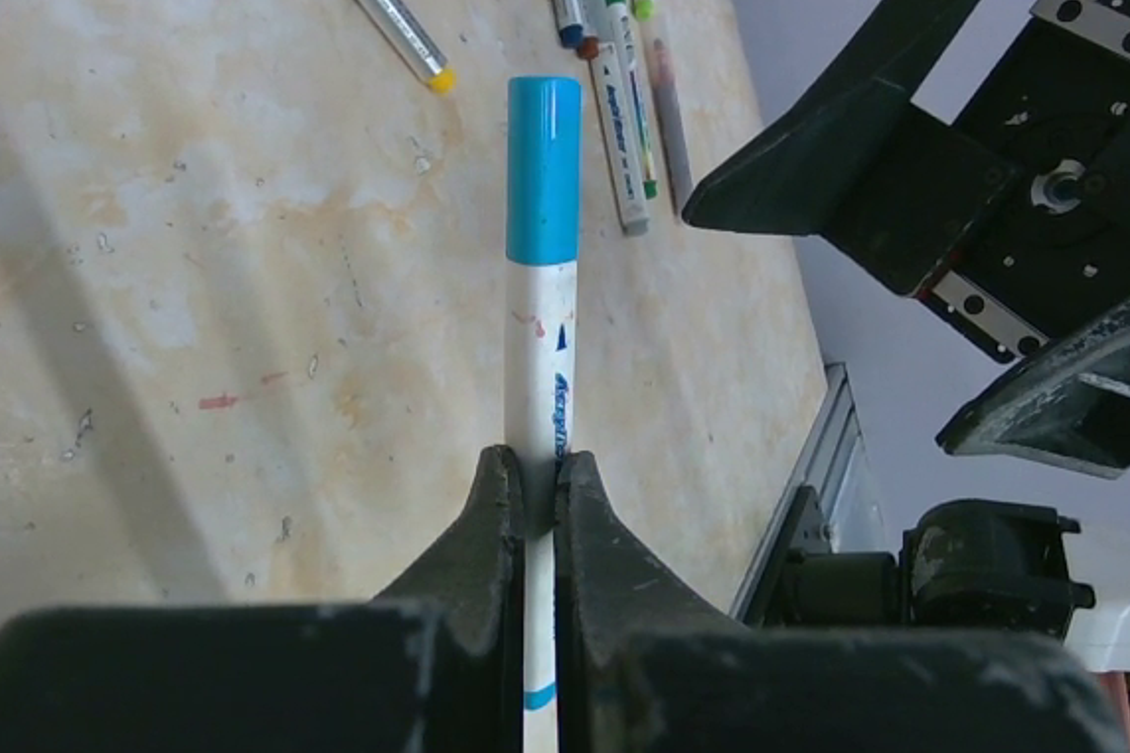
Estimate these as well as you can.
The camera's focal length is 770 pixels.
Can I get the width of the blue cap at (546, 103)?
1.2cm.

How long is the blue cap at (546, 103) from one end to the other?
3.0cm.

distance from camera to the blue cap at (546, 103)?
12.2cm.

